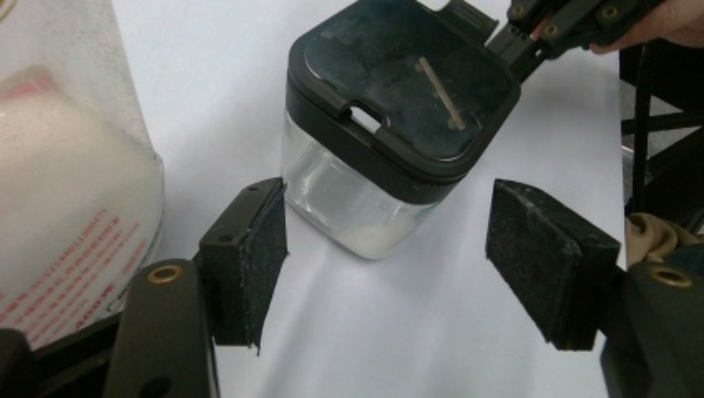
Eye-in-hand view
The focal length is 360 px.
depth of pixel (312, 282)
17.4 cm
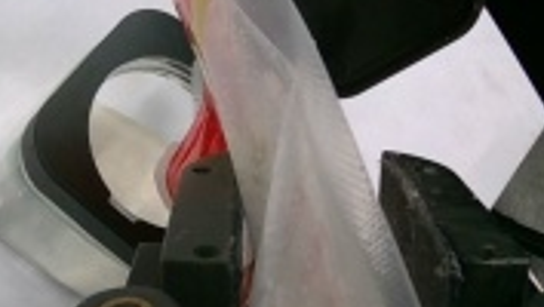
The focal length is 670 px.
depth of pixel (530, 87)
49.0 cm
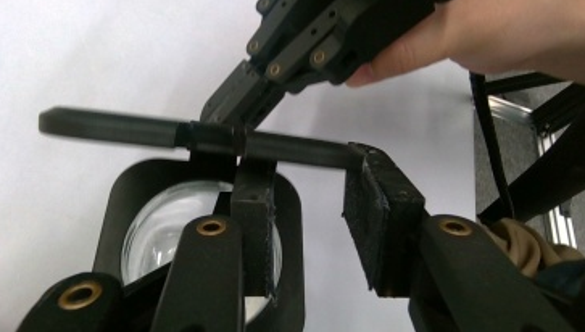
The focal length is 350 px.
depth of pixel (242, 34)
28.7 cm
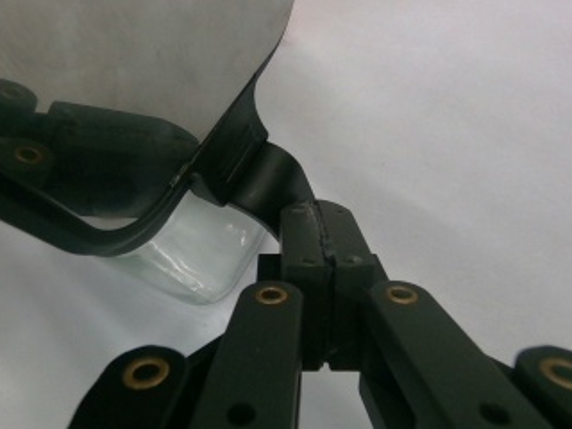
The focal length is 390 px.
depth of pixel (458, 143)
16.7 cm
